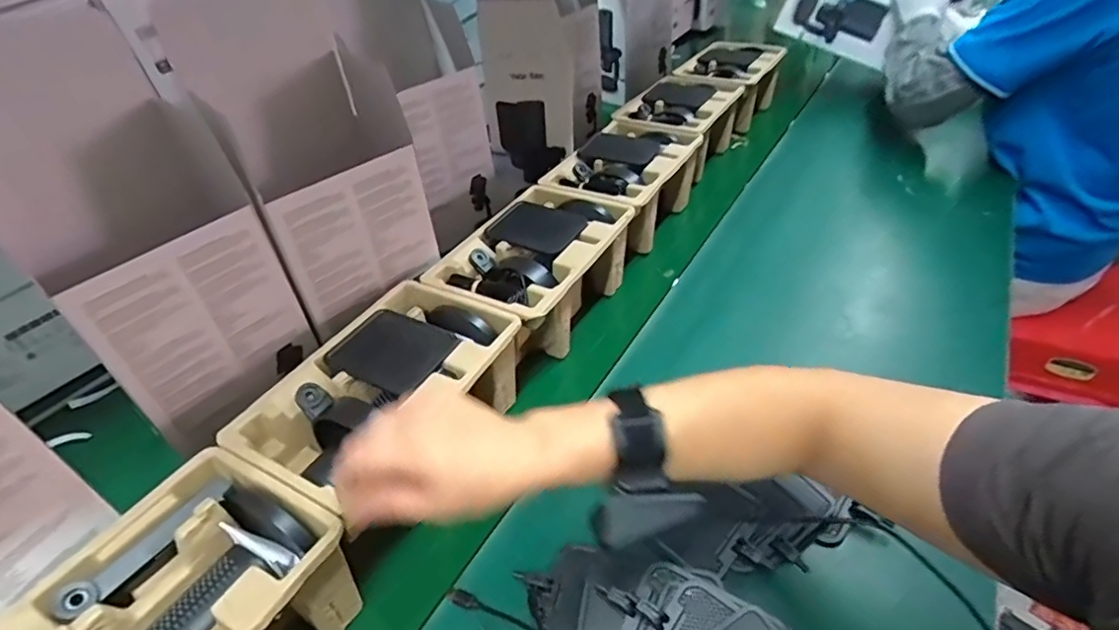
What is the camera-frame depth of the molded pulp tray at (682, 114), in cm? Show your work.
Opposite edges: (649, 87), (728, 148)
True span parallel to the image plane ≈ 16.7 cm
Span in pixels = sqrt((728 - 649)^2 + (148 - 87)^2) = 100 px
Focal length ≈ 570 px
Depth = focal length * true span / span in pixels = 570 * 16.7 / 100 = 95.2 cm
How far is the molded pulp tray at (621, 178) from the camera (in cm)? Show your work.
Opposite edges: (590, 137), (686, 206)
True span parallel to the image plane ≈ 16.7 cm
Span in pixels = sqrt((686 - 590)^2 + (206 - 137)^2) = 118 px
Depth = focal length * true span / span in pixels = 570 * 16.7 / 118 = 80.7 cm
